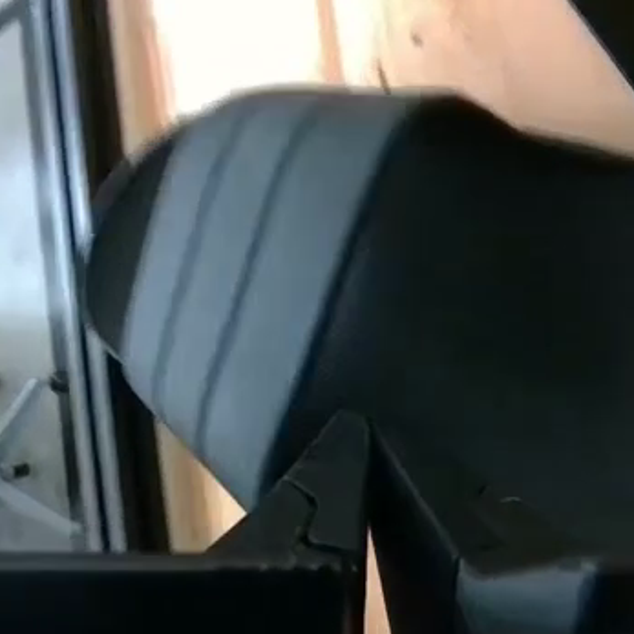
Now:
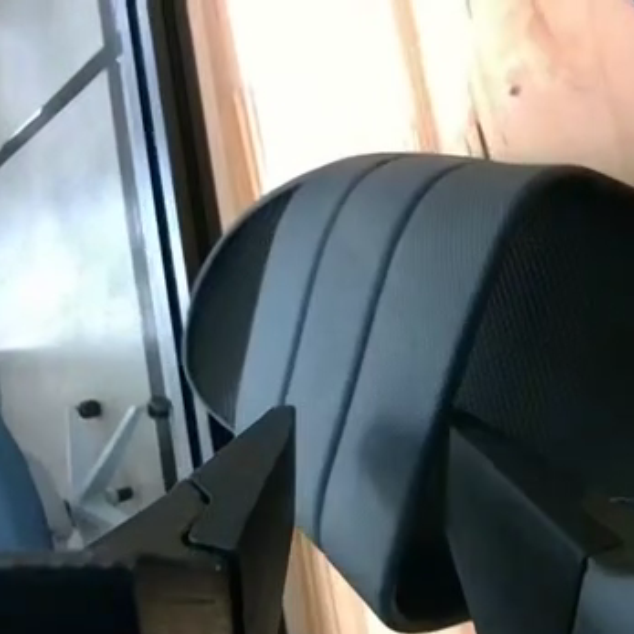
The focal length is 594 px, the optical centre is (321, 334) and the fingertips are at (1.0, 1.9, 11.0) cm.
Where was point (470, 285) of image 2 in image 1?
[345, 221]
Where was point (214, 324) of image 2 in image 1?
[111, 258]
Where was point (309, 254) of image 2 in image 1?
[199, 188]
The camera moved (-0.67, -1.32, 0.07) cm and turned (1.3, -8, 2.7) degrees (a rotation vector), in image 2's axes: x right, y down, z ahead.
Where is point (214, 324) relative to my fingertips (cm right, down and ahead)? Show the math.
Same point in image 1: (111, 258)
Lens distortion: small
Without the rotation = (111, 258) rotated by (-1.3, 8, -2.7) degrees = (198, 282)
Parallax in y = 282 − 324 = -42 px
Pixels from centre = 282 − 334 = -52 px
Depth = (focal length × move down − pixels from centre × move ahead) ÷ parallax = (594 × (-1.32) − (-52) × 0.07) ÷ (-42) = (-784.08 − (-3.64)) ÷ (-42) = -780.44 ÷ (-42) = 18.6 cm
Right of the camera = (x − centre x) × depth ÷ focal length = (214 − 321) × 18.6 ÷ 594 = -3.4 cm
Down from the camera = (y − centre y) × depth ÷ focal length = (324 − 334) × 18.6 ÷ 594 = -0.3 cm
Offset = (right, down, depth) − fingertips = (-3.4, -0.3, 18.6) − (1.0, 1.9, 11.0) = (-4.4, -2.2, 7.6) cm
Between the fingers? no
